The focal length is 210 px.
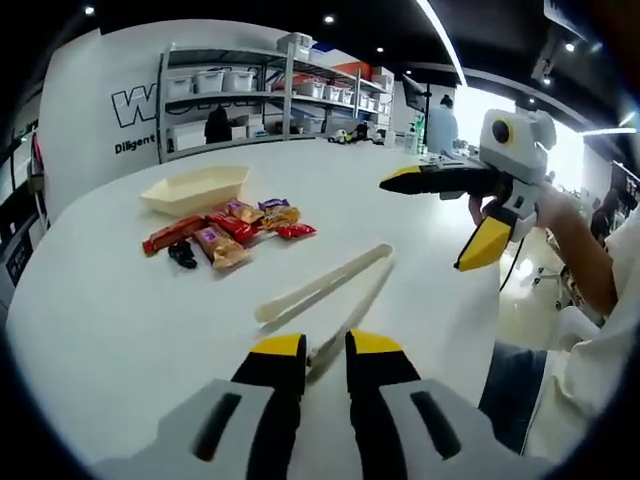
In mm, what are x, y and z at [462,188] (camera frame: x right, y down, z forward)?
(151, -56, 189)

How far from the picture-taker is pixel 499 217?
11.0 cm

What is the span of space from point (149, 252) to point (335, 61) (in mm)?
4276

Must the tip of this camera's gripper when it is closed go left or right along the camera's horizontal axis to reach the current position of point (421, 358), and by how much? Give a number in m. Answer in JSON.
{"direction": "right", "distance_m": 0.066}

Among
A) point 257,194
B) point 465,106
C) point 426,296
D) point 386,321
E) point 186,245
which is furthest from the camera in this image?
point 465,106

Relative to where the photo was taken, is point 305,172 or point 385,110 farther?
point 385,110

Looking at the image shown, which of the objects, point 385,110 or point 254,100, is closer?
point 254,100

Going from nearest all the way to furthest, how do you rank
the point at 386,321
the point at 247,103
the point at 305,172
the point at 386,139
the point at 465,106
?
the point at 386,321
the point at 305,172
the point at 386,139
the point at 247,103
the point at 465,106

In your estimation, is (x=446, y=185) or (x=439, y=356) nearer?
(x=439, y=356)

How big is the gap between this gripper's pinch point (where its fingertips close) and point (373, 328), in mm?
39

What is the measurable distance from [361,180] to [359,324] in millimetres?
381

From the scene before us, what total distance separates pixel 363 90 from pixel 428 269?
451.5 centimetres

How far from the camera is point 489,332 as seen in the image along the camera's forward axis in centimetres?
11.9

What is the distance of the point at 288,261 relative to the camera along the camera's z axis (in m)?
0.193

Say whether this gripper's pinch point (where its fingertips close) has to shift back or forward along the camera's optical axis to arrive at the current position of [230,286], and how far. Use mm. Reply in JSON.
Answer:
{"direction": "forward", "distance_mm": 34}

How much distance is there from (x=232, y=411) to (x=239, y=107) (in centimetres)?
295.7

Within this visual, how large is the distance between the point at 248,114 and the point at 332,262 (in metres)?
2.863

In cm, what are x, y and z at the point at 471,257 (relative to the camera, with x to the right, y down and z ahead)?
(8.7, 1.0, 10.2)

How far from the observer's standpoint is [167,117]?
1632 millimetres

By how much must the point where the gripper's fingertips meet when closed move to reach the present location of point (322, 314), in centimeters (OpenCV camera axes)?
(0.2, 0.2, 1.9)

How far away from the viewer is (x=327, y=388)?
95 millimetres

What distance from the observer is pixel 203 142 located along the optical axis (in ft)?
5.885

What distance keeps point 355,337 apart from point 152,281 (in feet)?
0.605

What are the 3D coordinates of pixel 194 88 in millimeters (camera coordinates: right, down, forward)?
(-1297, -1525, 1404)

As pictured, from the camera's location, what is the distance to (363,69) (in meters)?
3.346

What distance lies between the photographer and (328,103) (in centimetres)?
265.7

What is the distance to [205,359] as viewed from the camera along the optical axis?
0.100 metres
